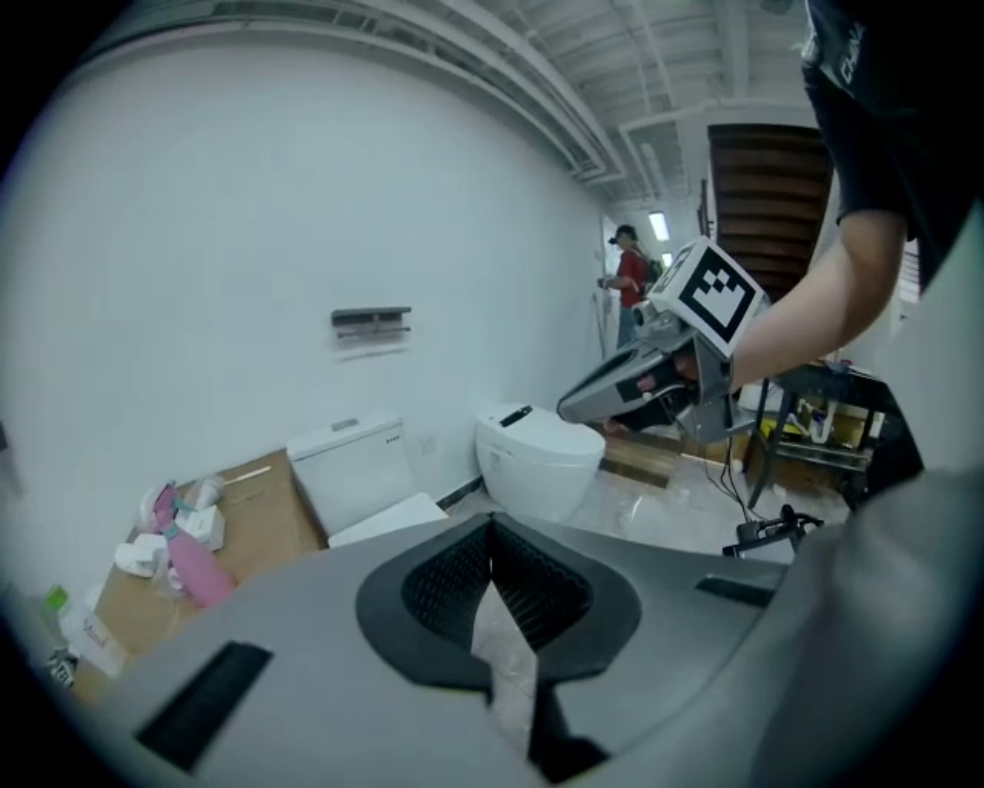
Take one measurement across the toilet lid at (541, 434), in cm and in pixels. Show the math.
Actual size: about 61.8 cm
Endpoints: (480, 419), (603, 450)
Size in pixels = sqrt((603 - 480)^2 + (450 - 419)^2) = 127 px
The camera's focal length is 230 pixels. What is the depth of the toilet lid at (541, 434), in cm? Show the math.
Depth = focal length * actual size / size in pixels = 230 * 61.8 / 127 = 111.9 cm
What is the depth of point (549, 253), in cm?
166.7
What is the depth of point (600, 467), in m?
1.56
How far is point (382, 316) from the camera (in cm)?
87.9
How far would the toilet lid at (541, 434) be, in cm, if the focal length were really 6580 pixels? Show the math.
Depth = focal length * actual size / size in pixels = 6580 * 61.8 / 127 = 3201.9 cm
